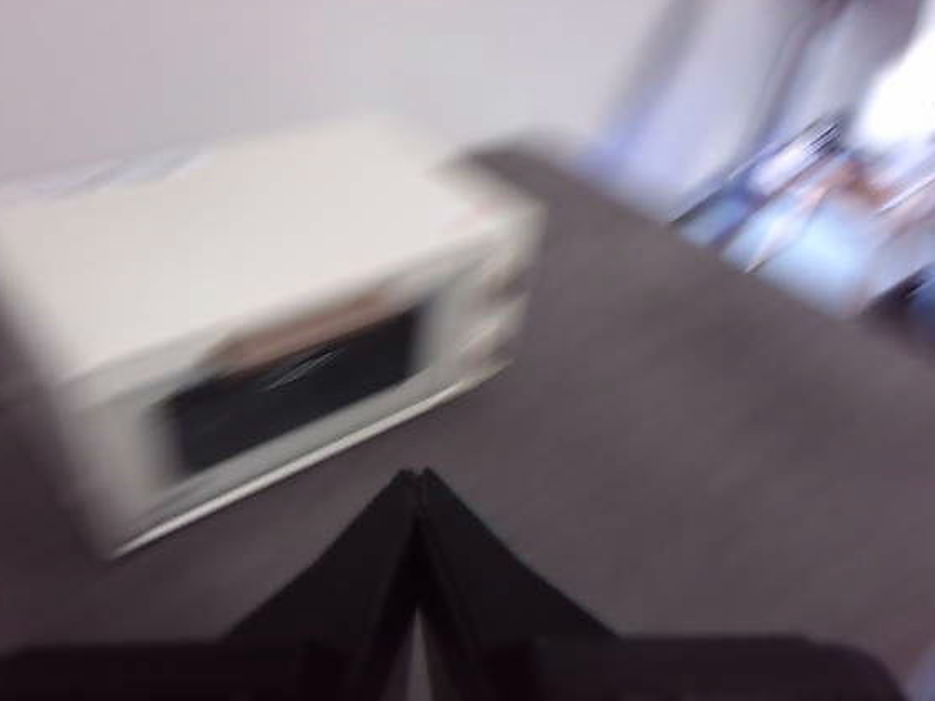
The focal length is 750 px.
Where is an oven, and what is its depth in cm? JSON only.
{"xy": [255, 310], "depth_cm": 47.5}
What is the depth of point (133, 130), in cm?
75.7
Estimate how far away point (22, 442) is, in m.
0.616
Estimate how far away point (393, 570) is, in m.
0.095
